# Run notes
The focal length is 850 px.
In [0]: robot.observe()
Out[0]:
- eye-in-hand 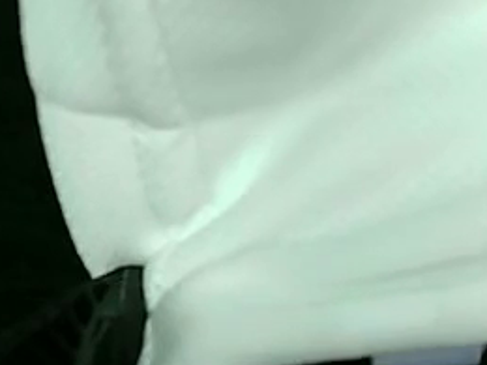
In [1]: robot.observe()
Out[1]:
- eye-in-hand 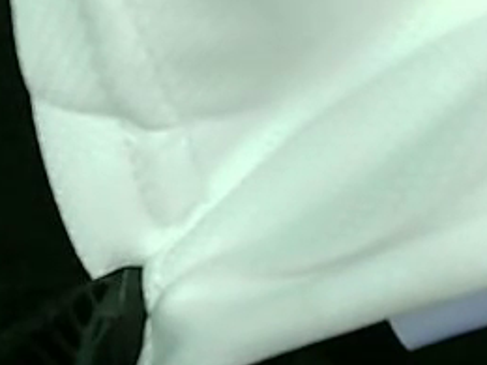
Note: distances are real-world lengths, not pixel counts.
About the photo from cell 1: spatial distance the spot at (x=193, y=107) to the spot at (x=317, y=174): 0.8 inches.
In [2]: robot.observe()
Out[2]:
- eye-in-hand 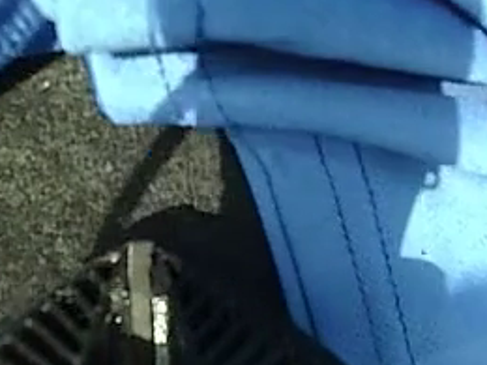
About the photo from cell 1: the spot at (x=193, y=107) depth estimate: 5.0 inches.
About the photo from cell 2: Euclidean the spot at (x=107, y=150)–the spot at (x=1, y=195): 0.8 inches.
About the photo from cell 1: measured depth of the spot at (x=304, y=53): 5.0 inches.
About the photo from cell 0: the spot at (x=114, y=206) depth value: 5.2 inches.
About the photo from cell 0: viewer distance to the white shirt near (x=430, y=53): 5.1 inches.
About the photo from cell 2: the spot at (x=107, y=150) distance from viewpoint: 5.8 inches.
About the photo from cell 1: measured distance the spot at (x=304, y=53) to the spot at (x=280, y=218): 1.0 inches.
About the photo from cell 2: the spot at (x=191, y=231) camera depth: 6.1 inches.
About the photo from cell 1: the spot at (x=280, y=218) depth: 5.1 inches.
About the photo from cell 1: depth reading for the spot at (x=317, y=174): 5.1 inches.
